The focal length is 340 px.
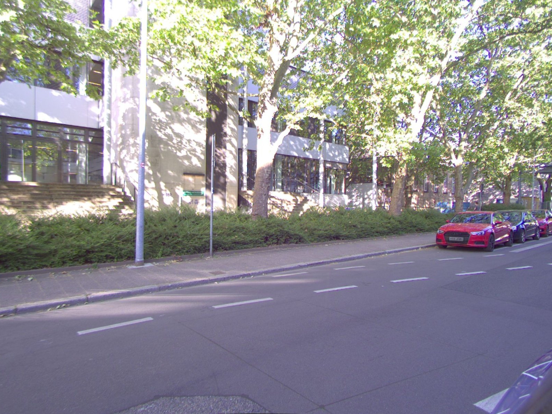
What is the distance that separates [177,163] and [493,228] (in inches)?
545

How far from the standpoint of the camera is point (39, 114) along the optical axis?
56.0 feet

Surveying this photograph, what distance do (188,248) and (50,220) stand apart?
10.7ft

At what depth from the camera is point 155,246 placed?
867 cm

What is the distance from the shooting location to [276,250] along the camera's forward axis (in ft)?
34.8

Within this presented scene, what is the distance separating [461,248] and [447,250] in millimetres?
1069

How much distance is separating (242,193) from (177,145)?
206 inches

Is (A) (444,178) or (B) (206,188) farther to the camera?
(A) (444,178)

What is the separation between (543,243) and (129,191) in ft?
60.4

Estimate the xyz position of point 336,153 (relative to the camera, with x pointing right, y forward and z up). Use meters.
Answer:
(5.91, 33.75, 5.09)

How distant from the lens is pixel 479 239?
12.4 metres

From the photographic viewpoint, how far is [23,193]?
12685mm

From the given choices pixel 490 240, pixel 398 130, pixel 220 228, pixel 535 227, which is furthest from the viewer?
pixel 535 227

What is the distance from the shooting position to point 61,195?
1354 centimetres

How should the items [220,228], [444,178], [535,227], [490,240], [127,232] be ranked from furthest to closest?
[444,178] → [535,227] → [490,240] → [220,228] → [127,232]

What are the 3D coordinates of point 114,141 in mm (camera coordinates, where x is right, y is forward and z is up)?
(-8119, 16719, 3167)

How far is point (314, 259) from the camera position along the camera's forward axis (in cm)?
944

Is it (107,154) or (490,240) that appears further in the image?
(107,154)

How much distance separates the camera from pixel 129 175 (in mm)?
16163

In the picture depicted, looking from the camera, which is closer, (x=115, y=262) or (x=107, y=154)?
(x=115, y=262)

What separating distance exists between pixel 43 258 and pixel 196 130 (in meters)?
12.1

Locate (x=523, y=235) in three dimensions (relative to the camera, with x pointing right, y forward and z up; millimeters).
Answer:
(10841, 15643, -1218)

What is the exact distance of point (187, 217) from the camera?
10.5 metres
